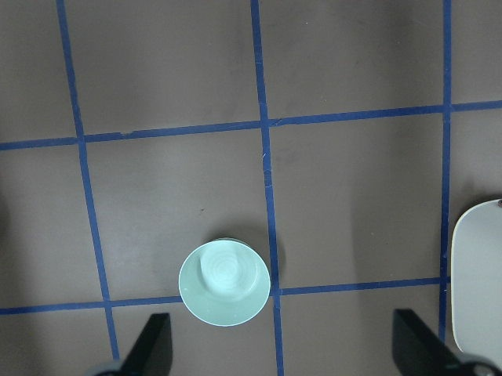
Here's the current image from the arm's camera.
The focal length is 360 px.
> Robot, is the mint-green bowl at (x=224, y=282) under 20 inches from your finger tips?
Yes.
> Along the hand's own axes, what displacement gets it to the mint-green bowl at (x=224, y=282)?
2.1 inches left / 4.3 inches down / 13.4 inches forward.
